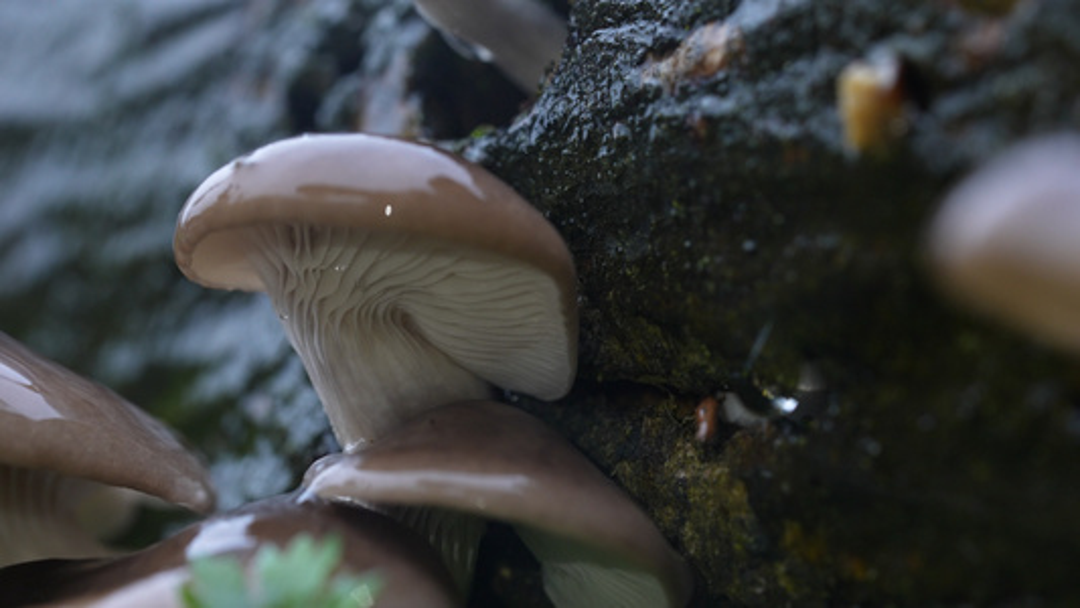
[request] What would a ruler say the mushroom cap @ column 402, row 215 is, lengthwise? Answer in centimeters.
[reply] approximately 5.1 centimetres
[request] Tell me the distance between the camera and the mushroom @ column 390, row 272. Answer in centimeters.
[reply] approximately 18.3 centimetres
